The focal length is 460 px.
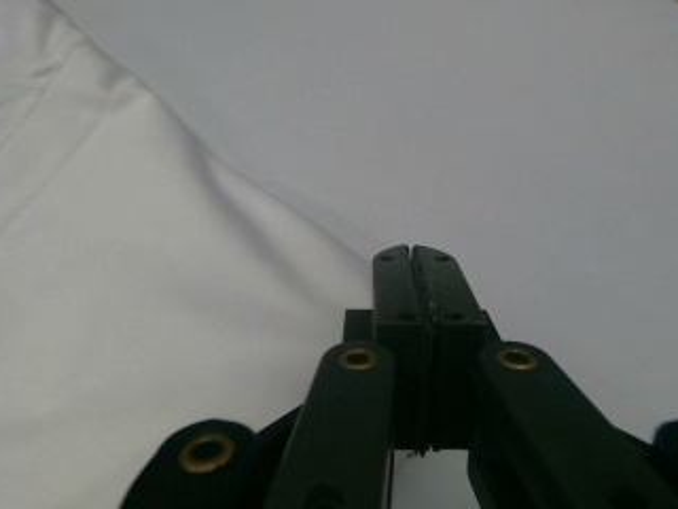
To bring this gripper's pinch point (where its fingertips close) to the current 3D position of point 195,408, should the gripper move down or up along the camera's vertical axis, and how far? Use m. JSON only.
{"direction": "down", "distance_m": 0.034}

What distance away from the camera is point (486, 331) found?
75 millimetres

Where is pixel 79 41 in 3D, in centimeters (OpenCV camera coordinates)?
(-10.6, -8.7, 19.6)

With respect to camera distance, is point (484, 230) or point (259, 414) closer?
point (259, 414)

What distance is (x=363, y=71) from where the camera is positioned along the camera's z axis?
0.692 feet

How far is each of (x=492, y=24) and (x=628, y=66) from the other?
0.240ft

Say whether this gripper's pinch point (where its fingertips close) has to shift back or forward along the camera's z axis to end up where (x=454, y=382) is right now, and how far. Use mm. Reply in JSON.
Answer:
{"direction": "back", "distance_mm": 35}

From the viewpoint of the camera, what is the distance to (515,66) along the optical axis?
21.9cm

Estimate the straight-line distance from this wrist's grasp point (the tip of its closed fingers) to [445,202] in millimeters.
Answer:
64

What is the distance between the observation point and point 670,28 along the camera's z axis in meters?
0.25

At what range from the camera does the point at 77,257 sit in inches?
5.86

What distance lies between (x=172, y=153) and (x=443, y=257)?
0.380 ft

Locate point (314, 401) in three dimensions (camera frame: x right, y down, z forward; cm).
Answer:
(-0.3, 1.9, 6.1)

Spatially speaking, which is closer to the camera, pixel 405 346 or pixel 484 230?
pixel 405 346

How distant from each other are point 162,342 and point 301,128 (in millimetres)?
99

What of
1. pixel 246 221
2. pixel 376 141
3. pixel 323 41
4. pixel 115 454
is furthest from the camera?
pixel 323 41

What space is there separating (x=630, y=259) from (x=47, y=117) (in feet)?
0.73

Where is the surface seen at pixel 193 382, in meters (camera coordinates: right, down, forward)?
(-0.039, 0.035, 0.128)

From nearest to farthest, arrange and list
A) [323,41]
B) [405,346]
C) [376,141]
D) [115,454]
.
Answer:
[405,346], [115,454], [376,141], [323,41]

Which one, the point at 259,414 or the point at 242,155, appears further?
the point at 242,155

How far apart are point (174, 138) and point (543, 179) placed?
14.2cm

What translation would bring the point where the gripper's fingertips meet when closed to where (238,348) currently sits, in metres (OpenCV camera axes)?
(-0.045, 0.020, 0.022)

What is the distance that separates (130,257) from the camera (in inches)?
5.86

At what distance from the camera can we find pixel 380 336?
0.250 ft

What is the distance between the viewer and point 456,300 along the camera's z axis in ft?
0.27

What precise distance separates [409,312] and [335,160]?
4.29 inches

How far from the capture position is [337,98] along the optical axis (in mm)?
198
